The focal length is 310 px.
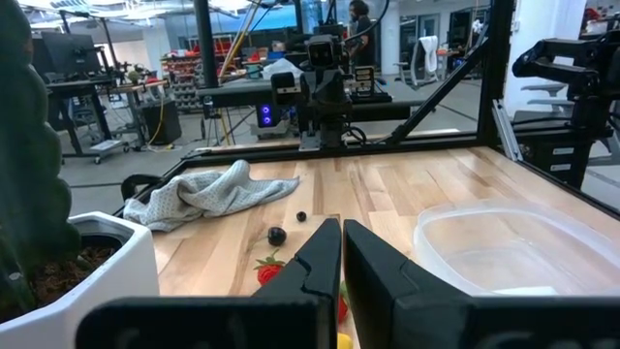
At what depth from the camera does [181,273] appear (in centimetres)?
38.7

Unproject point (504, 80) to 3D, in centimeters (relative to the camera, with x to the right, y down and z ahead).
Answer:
(43.2, -21.8, 70.1)

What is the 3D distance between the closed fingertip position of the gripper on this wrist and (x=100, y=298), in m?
0.140

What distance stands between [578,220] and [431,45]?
14.021 feet

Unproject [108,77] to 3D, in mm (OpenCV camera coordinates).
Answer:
(-2359, -1156, 3576)

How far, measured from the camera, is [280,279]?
65 mm

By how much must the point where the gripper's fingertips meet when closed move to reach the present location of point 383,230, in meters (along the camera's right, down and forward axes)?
(0.091, 0.057, 0.342)

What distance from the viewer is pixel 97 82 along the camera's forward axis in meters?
3.387

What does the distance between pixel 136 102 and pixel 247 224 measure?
416.6 cm

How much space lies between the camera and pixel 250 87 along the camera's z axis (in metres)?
1.119

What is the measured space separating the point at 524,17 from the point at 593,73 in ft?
11.269

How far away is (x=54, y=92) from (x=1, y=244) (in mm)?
4180

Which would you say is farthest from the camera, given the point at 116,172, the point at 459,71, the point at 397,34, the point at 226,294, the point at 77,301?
the point at 397,34

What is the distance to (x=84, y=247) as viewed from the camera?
0.225m

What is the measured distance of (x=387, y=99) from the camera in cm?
107.2

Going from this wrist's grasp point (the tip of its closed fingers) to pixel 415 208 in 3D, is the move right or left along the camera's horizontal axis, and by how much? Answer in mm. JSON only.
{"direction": "right", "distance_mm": 154}

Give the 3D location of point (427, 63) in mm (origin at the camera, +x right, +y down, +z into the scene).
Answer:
(1534, -1521, 4168)

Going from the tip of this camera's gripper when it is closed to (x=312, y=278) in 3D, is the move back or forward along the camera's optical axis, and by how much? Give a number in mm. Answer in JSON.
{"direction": "back", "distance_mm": 45}

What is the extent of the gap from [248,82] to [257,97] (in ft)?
0.415

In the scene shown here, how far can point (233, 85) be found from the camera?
3.831ft

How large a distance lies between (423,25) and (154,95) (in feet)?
12.448

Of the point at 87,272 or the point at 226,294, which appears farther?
the point at 226,294

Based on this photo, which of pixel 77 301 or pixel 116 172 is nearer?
pixel 77 301

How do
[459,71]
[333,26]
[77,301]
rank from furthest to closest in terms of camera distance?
[459,71], [333,26], [77,301]

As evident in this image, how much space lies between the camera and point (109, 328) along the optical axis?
1.41 inches

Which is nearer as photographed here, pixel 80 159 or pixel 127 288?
pixel 127 288

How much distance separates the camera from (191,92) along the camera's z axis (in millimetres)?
4636
